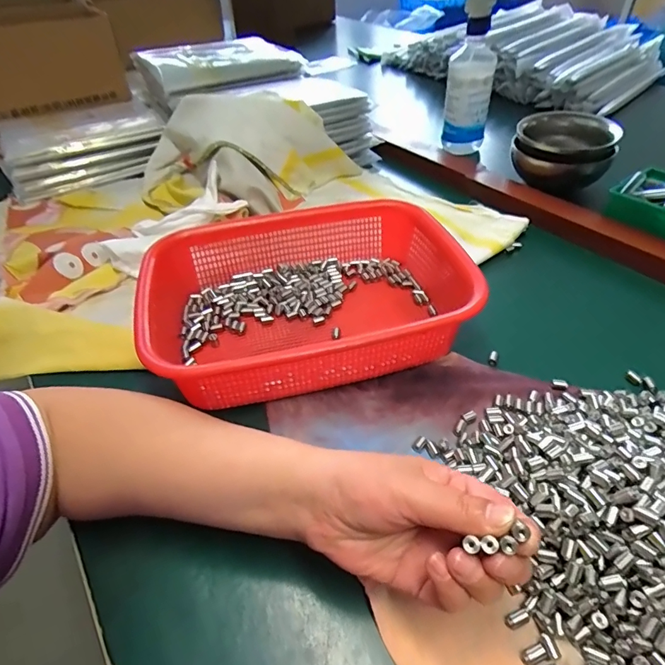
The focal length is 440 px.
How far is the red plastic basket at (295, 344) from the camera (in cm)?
41.3
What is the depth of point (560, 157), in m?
0.578
